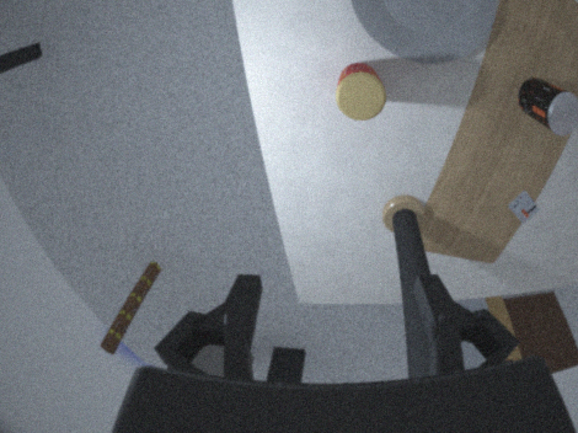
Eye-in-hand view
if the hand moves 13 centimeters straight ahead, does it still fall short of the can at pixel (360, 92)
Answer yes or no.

Yes.

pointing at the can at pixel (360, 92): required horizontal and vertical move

Right: 4.4 centimeters and up: 4.2 centimeters.

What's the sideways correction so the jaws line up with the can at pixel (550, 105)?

Right: 34.1 centimeters.

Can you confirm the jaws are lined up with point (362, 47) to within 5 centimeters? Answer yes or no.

No.

